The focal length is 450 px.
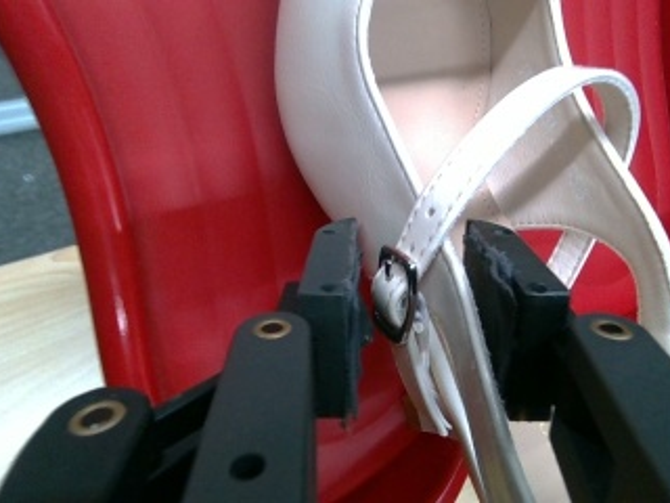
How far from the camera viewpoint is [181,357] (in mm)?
137

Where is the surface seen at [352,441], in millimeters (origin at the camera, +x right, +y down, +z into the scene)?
(7, 69, 165)

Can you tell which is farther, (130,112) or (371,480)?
(371,480)

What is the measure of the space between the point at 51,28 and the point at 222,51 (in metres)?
0.042

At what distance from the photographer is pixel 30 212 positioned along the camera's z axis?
1097mm

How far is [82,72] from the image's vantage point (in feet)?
0.363

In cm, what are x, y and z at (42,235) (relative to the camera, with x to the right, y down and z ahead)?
(-67.3, -3.6, 108.7)

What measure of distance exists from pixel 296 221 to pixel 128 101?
0.187 feet

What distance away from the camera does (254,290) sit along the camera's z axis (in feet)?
0.476

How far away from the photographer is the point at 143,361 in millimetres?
122

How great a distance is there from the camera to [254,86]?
13.7 centimetres

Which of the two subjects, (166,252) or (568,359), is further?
(166,252)

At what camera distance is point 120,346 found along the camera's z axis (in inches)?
4.61

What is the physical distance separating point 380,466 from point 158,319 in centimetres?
9.8

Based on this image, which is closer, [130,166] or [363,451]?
[130,166]

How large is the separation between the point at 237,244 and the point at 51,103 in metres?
0.058

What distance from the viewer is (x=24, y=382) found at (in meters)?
0.412

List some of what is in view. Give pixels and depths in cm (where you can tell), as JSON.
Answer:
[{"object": "shoe", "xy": [342, 126]}, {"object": "red shelf", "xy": [174, 189], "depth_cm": 13.0}]
